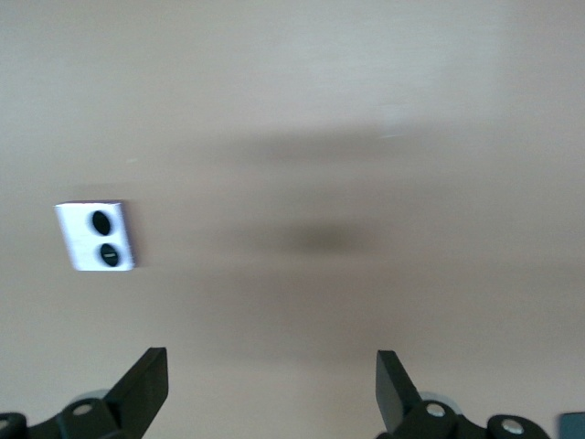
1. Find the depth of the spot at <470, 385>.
The depth is 43.3 cm.
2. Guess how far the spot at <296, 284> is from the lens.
The spot at <296, 284> sits about 41.6 cm away.
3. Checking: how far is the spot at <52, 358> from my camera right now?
Approximately 51.0 cm.
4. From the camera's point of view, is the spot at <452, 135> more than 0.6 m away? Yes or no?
No.
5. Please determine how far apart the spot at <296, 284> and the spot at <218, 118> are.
Roughly 20.4 cm in a straight line.
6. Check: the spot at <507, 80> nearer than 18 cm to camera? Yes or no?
No.
